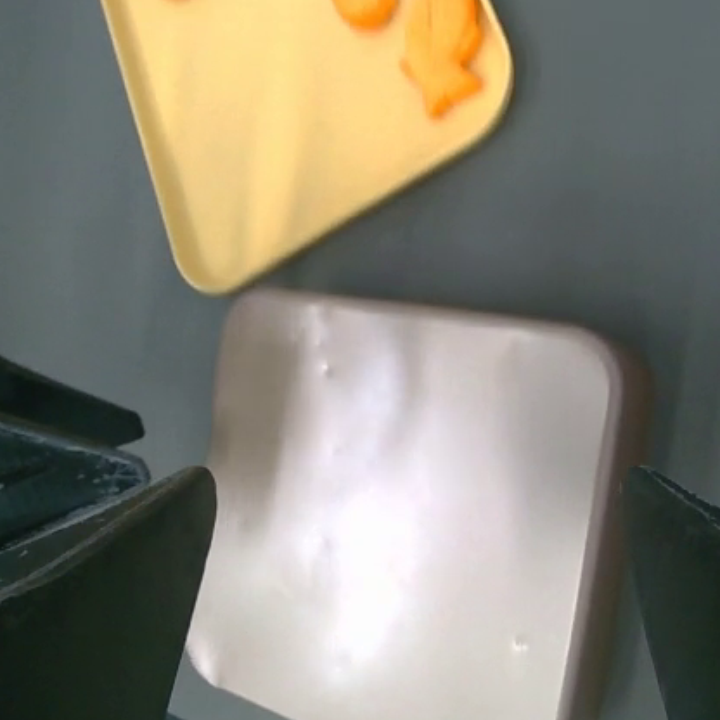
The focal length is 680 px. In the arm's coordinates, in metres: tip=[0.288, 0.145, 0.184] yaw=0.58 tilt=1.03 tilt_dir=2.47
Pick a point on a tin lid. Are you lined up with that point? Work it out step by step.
Tin lid: pixel (416, 539)
Spot straight below the gripper: (550, 467)
Error right in the image ≈ -0.054 m
Error up in the image ≈ -0.029 m
Image right, in the arm's axes = (cos(yaw), sin(yaw)) = (cos(0.58), sin(0.58)) = (0.836, 0.548)
Image up, in the arm's axes = (-sin(yaw), cos(yaw)) = (-0.548, 0.836)
Move = error right × image right + error up × image up = -0.054 × (0.836, 0.548) + (-0.029) × (-0.548, 0.836) = (-0.029, -0.054) m
Target = tip + move = (0.288, 0.145) + (-0.029, -0.054) = (0.259, 0.091) m
Distance to move = √((-0.029)² + (-0.054)²) = 0.061 m
Lined up (within 0.02 m)? 0.061 ≥ 0.02, so no
